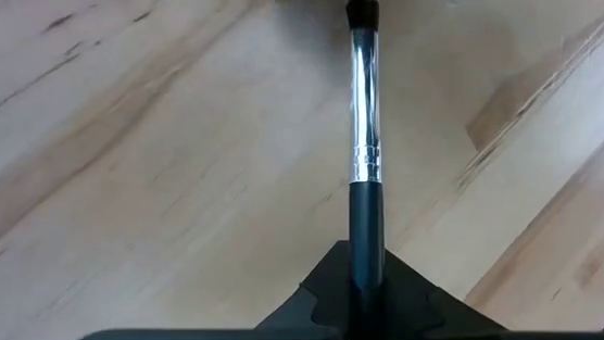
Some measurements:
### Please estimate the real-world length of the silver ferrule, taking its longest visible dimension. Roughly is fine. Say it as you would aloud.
Four centimetres.

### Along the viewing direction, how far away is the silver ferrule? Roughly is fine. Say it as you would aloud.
Nine centimetres.

